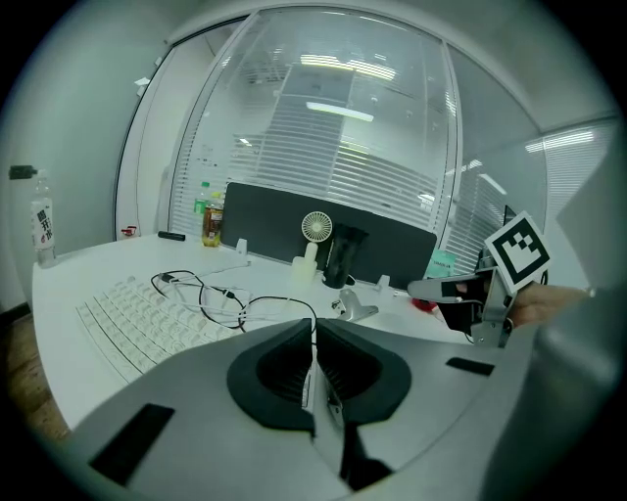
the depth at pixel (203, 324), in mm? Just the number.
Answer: 157
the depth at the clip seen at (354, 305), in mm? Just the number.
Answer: 322
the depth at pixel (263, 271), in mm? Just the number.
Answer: 433
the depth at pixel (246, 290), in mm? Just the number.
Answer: 318
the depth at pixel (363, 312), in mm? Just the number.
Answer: 325
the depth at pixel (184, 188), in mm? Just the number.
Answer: 564
